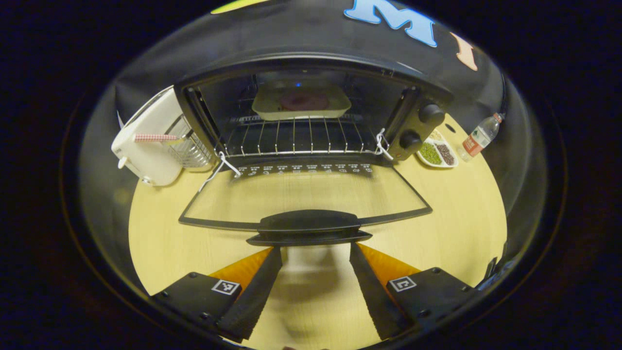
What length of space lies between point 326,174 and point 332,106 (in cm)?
15.1

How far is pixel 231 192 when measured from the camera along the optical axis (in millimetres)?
234

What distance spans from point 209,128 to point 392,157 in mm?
295

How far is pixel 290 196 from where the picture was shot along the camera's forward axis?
0.23 meters

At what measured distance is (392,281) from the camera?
0.201ft

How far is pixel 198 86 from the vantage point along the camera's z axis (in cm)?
11.3

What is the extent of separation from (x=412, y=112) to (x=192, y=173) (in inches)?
16.02

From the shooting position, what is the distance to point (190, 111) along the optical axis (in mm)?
135

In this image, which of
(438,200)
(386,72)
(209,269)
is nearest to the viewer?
(386,72)

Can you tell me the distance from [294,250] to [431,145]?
39.2 cm

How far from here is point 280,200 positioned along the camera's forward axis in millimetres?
229

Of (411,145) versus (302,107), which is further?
(302,107)

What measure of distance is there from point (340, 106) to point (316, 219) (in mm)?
246

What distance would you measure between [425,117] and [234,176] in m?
0.32

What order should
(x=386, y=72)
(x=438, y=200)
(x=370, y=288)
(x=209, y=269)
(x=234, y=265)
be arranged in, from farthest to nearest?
1. (x=438, y=200)
2. (x=209, y=269)
3. (x=386, y=72)
4. (x=234, y=265)
5. (x=370, y=288)

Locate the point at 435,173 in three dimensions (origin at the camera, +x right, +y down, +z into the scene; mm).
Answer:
(278, -11, 266)

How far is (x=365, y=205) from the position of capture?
22.5cm

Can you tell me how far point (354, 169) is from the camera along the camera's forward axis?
260 millimetres

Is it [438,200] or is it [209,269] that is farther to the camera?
[438,200]

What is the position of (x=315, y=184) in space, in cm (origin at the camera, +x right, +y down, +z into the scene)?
(0.7, 1.3, 24.4)

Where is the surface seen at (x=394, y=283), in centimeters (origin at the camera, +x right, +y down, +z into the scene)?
(4.8, 6.8, 5.9)

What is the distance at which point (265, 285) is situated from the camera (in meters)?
0.09

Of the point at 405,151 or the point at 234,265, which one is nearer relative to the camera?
the point at 234,265
